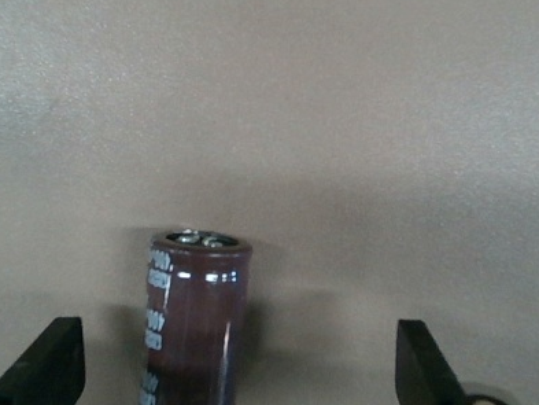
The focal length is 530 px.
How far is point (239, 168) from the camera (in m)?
0.170
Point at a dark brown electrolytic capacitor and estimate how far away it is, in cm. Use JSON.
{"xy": [195, 348], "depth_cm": 14.1}
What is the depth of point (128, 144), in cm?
16.7
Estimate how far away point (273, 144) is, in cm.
17.0
